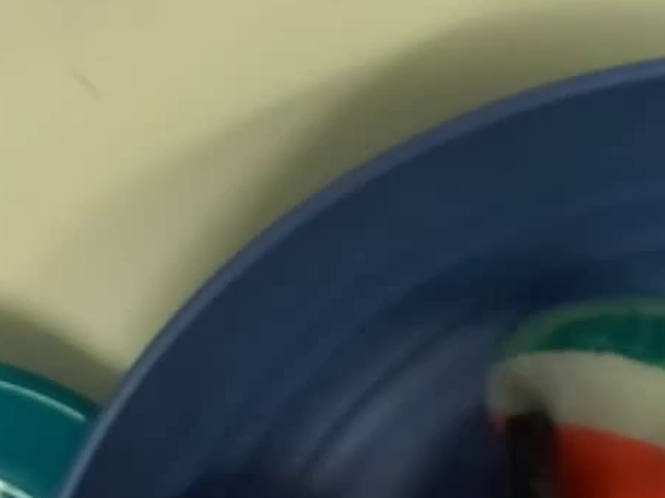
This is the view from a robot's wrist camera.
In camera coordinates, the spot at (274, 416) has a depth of 0.192 m.
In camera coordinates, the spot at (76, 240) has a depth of 0.205 m.
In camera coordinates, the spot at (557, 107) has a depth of 0.156 m.
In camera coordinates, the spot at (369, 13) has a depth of 0.191 m.
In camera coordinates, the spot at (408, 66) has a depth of 0.192 m.
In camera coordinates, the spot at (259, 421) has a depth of 0.191 m.
